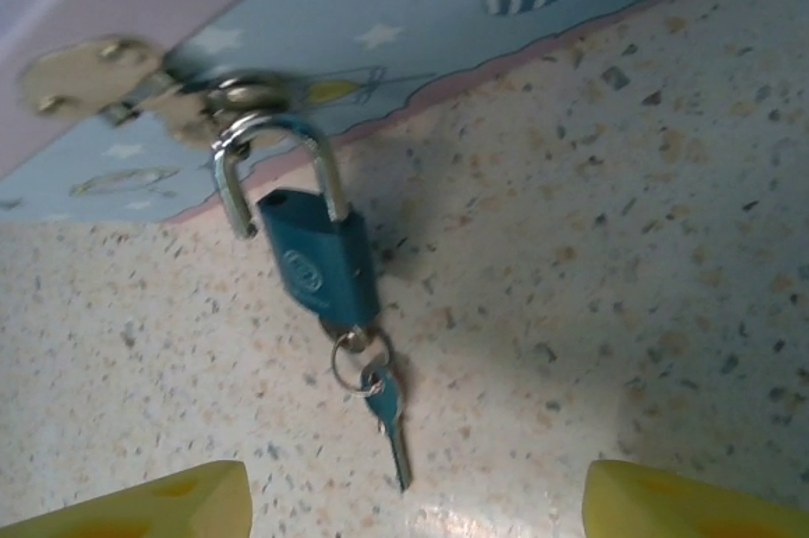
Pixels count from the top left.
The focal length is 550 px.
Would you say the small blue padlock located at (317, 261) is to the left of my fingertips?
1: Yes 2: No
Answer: 1
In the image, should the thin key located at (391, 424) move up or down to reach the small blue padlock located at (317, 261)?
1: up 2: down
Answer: 1
